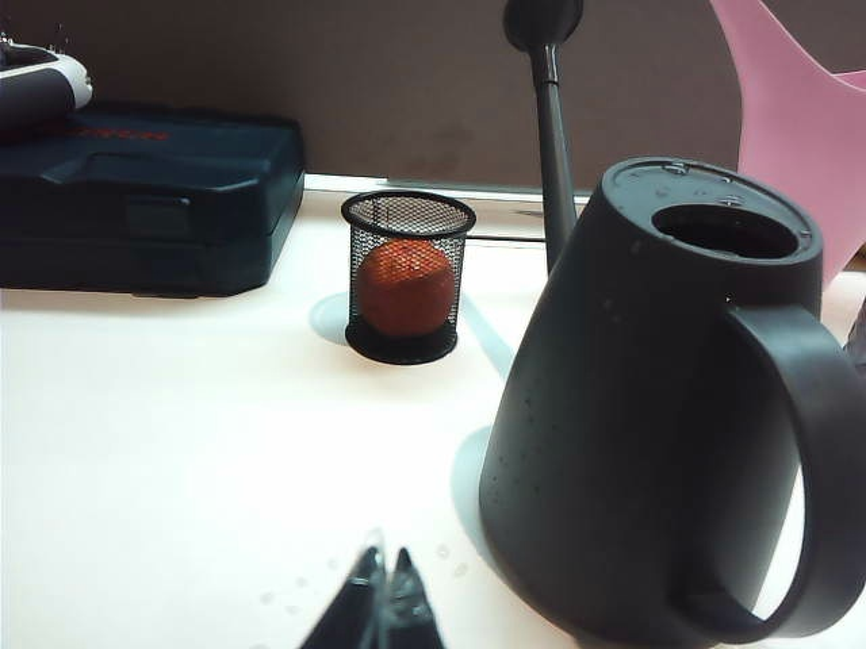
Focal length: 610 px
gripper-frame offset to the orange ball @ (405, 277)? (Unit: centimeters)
The fingertips will meet the orange ball @ (405, 277) after a gripper-frame move of 1.9 centimeters to the left, 8.7 centimeters down and 30.1 centimeters forward.
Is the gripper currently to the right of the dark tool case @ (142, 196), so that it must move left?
yes
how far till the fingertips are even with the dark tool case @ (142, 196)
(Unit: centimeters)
About 36.3 centimeters along the axis.
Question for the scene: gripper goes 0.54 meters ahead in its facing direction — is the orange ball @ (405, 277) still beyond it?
no
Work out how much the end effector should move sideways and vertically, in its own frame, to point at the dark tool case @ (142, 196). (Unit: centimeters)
You'd move 20.9 centimeters to the left and 5.3 centimeters down.
